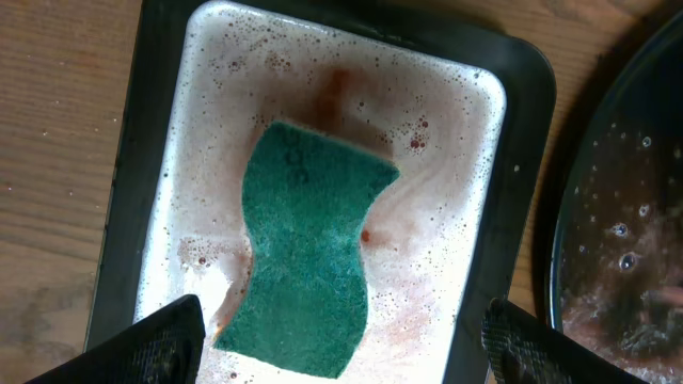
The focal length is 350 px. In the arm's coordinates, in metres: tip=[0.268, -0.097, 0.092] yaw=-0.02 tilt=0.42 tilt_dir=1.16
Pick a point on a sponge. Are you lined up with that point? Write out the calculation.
Sponge: pixel (304, 251)
Going straight down, the gripper lands at: (315, 248)
Offset right in the image ≈ -0.005 m
Offset up in the image ≈ -0.001 m
Image right, in the arm's axes = (cos(yaw), sin(yaw)) = (cos(-0.02), sin(-0.02)) = (1.000, -0.020)
Image up, in the arm's axes = (-sin(yaw), cos(yaw)) = (0.020, 1.000)
Move = offset right × image right + offset up × image up = -0.005 × (1.000, -0.020) + (-0.001) × (0.020, 1.000) = (-0.005, -0.001) m
Target = tip + move = (0.268, -0.097) + (-0.005, -0.001) = (0.263, -0.098) m
Length of the move = √((-0.005)² + (-0.001)²) = 0.005 m
Lined up (within 0.02 m)? 0.005 < 0.02, so yes
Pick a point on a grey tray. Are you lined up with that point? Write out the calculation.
Grey tray: pixel (520, 160)
Going straight down, the gripper lands at: (315, 248)
Offset right in the image ≈ 0.119 m
Offset up in the image ≈ 0.045 m
Image right, in the arm's axes = (cos(yaw), sin(yaw)) = (cos(-0.02), sin(-0.02)) = (1.000, -0.020)
Image up, in the arm's axes = (-sin(yaw), cos(yaw)) = (0.020, 1.000)
Move = offset right × image right + offset up × image up = 0.119 × (1.000, -0.020) + 0.045 × (0.020, 1.000) = (0.120, 0.043) m
Target = tip + move = (0.268, -0.097) + (0.120, 0.043) = (0.388, -0.054) m
Length of the move = √(0.120² + 0.043²) = 0.127 m
Lined up (within 0.02 m)? 0.127 ≥ 0.02, so no
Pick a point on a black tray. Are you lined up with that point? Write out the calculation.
Black tray: pixel (521, 107)
Going straight down, the gripper lands at: (315, 248)
Offset right in the image ≈ 0.118 m
Offset up in the image ≈ 0.075 m
Image right, in the arm's axes = (cos(yaw), sin(yaw)) = (cos(-0.02), sin(-0.02)) = (1.000, -0.020)
Image up, in the arm's axes = (-sin(yaw), cos(yaw)) = (0.020, 1.000)
Move = offset right × image right + offset up × image up = 0.118 × (1.000, -0.020) + 0.075 × (0.020, 1.000) = (0.119, 0.073) m
Target = tip + move = (0.268, -0.097) + (0.119, 0.073) = (0.387, -0.024) m
Length of the move = √(0.119² + 0.073²) = 0.140 m
Lined up (within 0.02 m)? 0.140 ≥ 0.02, so no
